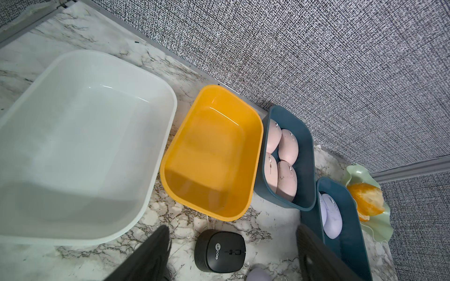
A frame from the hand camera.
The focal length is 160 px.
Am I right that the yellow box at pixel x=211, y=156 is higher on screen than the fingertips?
Yes.
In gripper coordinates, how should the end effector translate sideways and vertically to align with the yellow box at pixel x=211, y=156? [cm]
Left by 3.8 cm and down by 9.0 cm.
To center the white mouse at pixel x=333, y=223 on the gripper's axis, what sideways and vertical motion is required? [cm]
Right by 26.5 cm and down by 26.6 cm.
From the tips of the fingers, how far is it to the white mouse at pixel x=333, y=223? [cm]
About 42.9 cm.
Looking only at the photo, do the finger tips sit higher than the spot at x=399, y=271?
Yes.
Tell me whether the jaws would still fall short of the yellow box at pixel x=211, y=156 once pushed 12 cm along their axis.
Yes.
